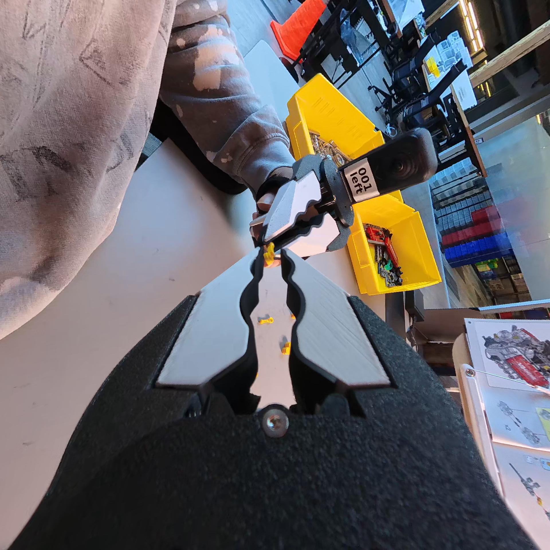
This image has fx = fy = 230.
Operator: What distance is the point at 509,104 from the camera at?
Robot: It's roughly 184.0 in from the lens.
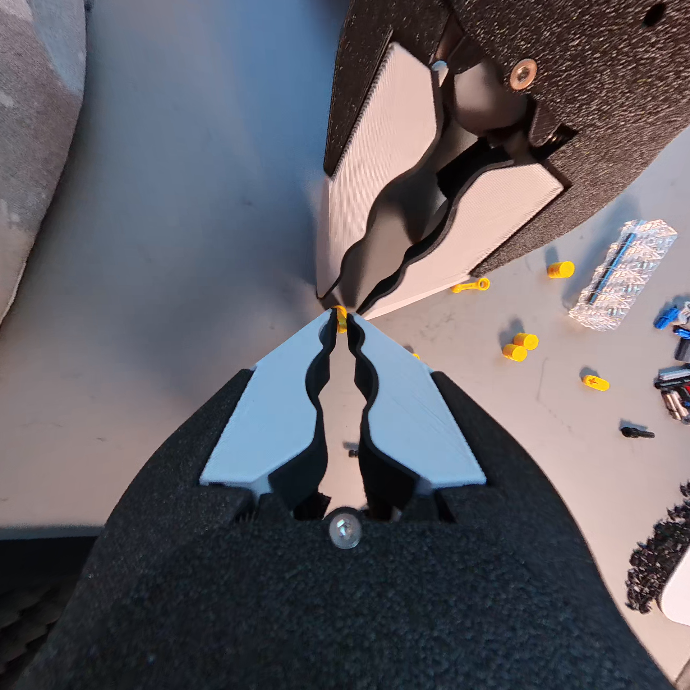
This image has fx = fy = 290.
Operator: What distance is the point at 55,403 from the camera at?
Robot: It's roughly 6.2 in from the lens.
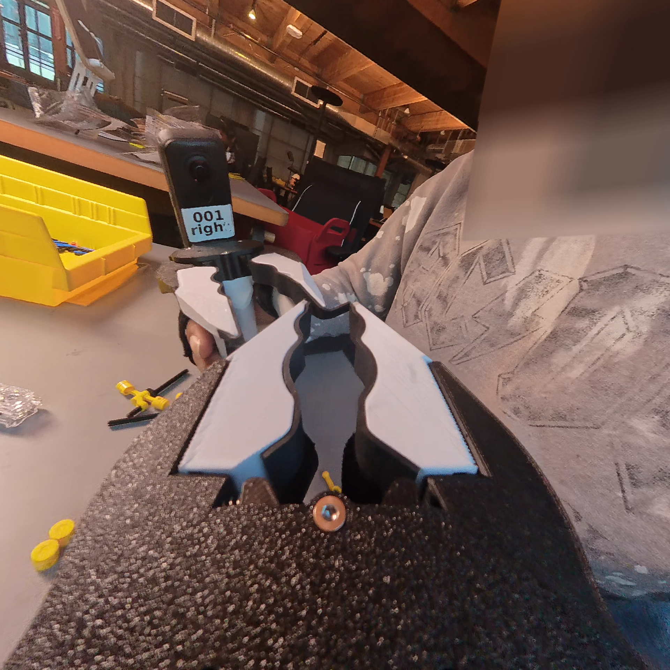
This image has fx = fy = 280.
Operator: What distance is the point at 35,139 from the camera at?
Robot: It's roughly 18.0 in from the lens.
